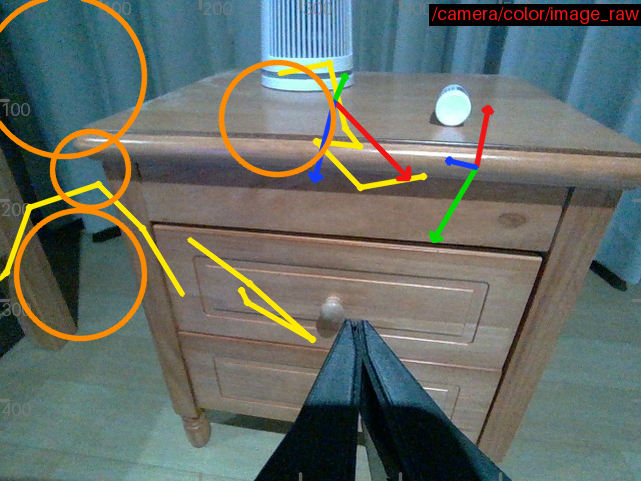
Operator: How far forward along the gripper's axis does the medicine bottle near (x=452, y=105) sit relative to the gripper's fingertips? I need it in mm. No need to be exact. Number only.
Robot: 293
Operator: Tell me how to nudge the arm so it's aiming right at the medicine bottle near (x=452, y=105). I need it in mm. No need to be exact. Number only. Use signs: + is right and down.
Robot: +109, +0
